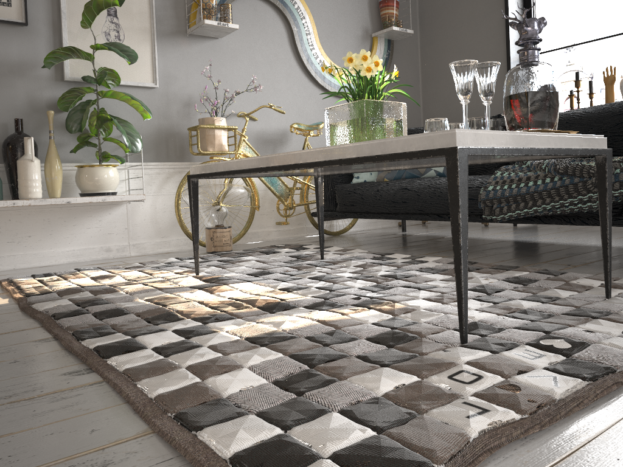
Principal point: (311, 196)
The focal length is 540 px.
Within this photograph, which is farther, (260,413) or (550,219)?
(550,219)

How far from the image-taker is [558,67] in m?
35.7

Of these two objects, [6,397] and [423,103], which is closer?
[6,397]

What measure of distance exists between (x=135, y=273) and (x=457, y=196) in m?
1.79

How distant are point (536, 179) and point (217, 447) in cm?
203

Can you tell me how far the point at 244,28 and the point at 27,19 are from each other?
4.79 ft

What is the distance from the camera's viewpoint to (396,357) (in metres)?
1.14

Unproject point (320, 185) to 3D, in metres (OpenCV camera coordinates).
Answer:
(0.05, -0.06, 2.75)

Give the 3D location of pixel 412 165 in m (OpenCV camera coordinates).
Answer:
(0.38, -0.12, 2.04)

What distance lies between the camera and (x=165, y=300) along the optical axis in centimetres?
184

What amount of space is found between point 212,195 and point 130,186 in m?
0.66

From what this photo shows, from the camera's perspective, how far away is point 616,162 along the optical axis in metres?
2.19

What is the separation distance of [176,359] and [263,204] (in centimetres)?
289

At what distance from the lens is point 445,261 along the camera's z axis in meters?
2.47

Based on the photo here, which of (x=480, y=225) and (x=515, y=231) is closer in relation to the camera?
(x=515, y=231)

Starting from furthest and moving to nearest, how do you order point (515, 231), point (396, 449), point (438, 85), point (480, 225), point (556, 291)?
1. point (438, 85)
2. point (480, 225)
3. point (515, 231)
4. point (556, 291)
5. point (396, 449)

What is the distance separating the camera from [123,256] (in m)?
3.41

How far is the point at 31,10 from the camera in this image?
3.14m

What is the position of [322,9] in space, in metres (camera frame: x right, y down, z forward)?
(0.09, -1.54, 4.43)

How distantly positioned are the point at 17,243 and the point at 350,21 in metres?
3.08

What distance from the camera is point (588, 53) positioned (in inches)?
1344

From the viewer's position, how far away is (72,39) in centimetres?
325

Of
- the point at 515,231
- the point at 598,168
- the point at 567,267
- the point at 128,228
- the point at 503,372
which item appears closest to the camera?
the point at 503,372
